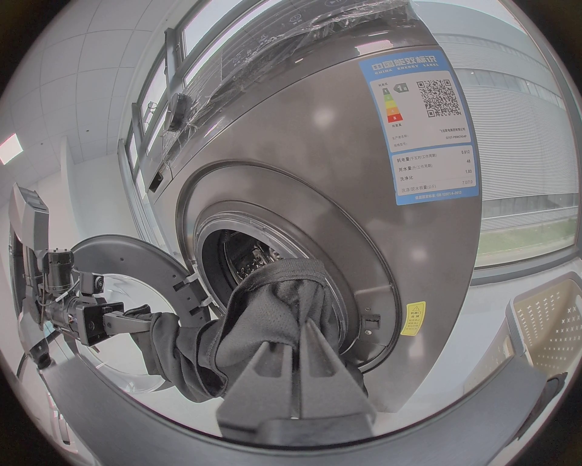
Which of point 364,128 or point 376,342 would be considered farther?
point 376,342

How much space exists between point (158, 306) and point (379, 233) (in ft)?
1.482

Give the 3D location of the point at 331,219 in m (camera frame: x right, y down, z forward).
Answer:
(0.035, -0.012, 0.137)

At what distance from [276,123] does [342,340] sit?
27.6cm

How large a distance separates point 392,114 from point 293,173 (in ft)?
0.296

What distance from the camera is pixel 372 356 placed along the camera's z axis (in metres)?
0.179

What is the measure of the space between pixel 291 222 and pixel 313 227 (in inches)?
1.01

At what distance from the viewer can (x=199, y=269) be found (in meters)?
0.344

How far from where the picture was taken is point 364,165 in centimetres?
10.3

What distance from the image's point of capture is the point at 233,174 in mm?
171

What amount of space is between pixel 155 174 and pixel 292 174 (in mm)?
328

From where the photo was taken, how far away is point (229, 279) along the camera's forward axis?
0.391 meters

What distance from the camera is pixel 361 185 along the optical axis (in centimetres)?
11.0

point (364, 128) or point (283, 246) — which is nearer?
point (364, 128)

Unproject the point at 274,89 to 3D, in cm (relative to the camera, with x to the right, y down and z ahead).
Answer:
(-1.4, -12.2, 10.6)

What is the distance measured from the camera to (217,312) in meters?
0.402

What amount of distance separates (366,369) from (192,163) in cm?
42.3

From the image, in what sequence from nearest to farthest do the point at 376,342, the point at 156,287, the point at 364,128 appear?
the point at 364,128, the point at 376,342, the point at 156,287

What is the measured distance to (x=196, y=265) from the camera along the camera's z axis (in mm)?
348

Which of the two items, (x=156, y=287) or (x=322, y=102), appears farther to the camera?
(x=156, y=287)

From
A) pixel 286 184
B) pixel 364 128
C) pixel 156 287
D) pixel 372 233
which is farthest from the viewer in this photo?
pixel 156 287

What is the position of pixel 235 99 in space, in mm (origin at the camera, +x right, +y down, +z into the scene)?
(-56, -132, 122)

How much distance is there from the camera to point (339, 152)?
108mm
